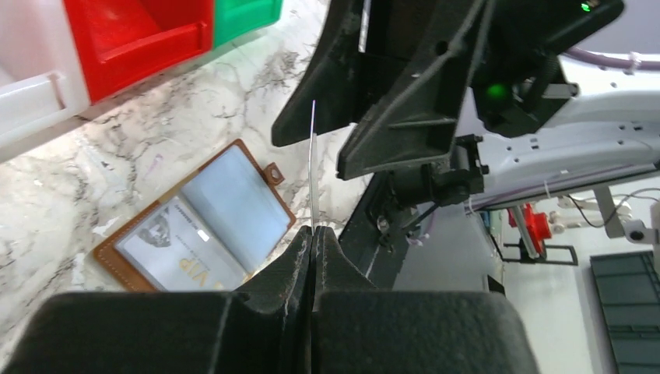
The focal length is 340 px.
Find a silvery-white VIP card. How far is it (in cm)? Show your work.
Location: (175, 251)
Opposite edges: (154, 285), (213, 233)
Size in pixels = √((213 - 154)² + (285 - 233)²) = 79 px
Real size ≈ 5.8 cm
Distance = focal length · real size / size in pixels = 340 · 5.8 / 79 = 25.0 cm
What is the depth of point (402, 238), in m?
0.541
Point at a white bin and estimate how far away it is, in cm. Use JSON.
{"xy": [44, 97], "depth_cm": 18.2}
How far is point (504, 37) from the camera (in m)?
0.236
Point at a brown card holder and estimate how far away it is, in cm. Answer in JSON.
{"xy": [108, 256], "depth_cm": 21.8}
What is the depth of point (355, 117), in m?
0.244
